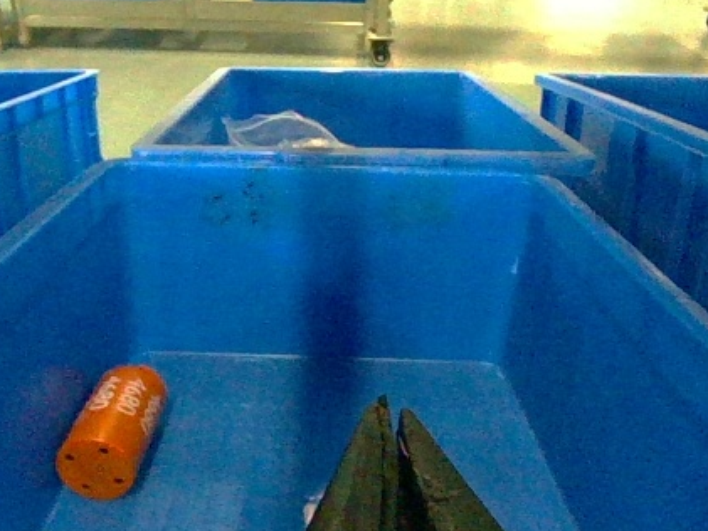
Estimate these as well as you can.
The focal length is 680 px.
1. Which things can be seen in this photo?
There are several blue bins, a cylinder with white print, a clear plastic bag, a dark gripper and a wheeled frame in the background.
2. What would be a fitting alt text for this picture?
A gripper reaches into a blue bin that has a printed cylinder lying in its left corner.
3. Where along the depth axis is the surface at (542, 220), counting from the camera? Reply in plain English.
The estimated depth of the surface at (542, 220) from the camera is 46.5 centimetres.
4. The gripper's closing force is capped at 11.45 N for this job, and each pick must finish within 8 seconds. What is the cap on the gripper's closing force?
11.45 N
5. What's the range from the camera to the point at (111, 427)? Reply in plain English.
The point at (111, 427) is at a depth of 37.3 centimetres.
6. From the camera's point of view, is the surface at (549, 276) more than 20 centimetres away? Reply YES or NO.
YES.
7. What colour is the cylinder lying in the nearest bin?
The cylinder is orange.
